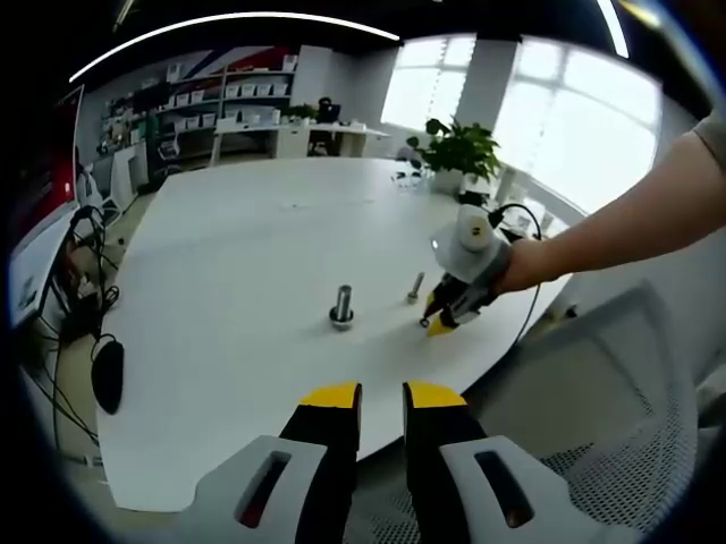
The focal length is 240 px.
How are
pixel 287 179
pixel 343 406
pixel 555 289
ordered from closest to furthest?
pixel 343 406 < pixel 555 289 < pixel 287 179

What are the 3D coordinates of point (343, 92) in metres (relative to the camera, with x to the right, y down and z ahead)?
(-0.760, -3.931, 3.967)

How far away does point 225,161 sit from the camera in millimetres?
2996

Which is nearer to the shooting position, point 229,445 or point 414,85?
point 229,445

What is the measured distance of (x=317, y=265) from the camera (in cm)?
43.8

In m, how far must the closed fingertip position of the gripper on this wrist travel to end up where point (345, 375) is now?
0.179

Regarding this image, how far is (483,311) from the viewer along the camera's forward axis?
43.4 centimetres

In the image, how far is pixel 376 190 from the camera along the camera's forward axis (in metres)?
0.842

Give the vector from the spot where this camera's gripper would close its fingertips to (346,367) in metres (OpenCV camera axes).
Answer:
(-0.039, 0.066, 0.167)

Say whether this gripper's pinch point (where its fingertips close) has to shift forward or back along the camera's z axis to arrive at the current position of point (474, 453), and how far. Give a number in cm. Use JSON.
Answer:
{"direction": "back", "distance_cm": 7.1}

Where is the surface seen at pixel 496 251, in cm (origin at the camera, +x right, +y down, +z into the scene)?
(12.2, -2.7, 22.8)

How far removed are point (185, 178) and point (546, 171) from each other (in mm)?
3002

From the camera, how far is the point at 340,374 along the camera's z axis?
282mm

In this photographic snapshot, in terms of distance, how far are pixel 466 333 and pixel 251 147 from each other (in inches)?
197.63

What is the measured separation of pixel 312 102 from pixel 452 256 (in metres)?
5.314

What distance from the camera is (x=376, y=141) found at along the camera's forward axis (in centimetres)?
317.8

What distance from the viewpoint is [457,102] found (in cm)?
237.2

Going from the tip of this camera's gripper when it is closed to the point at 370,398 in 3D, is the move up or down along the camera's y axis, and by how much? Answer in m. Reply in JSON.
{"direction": "down", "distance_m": 0.096}

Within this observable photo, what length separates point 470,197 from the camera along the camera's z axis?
0.940 m

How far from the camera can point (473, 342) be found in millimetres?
365

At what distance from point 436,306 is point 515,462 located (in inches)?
12.55

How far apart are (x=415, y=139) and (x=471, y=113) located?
7.181ft

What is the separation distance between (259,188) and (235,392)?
668mm

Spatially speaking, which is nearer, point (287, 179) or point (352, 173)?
point (287, 179)

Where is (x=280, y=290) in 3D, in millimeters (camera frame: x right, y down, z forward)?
(-160, 22, 370)

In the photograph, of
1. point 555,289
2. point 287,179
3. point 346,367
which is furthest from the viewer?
point 287,179

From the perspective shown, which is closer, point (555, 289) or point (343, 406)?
point (343, 406)
